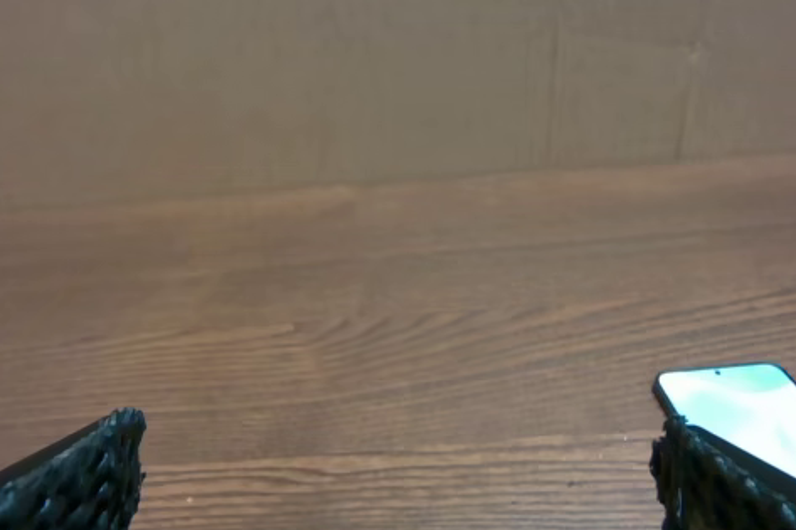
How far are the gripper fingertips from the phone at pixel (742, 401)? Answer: 278 mm
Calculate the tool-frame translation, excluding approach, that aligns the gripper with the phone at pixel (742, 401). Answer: 186 mm right; 131 mm down
